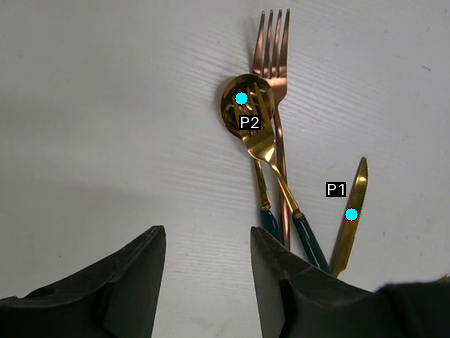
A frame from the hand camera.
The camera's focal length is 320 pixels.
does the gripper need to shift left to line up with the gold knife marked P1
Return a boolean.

false

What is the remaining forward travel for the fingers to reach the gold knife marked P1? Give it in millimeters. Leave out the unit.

83

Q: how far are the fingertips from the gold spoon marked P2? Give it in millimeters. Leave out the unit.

107

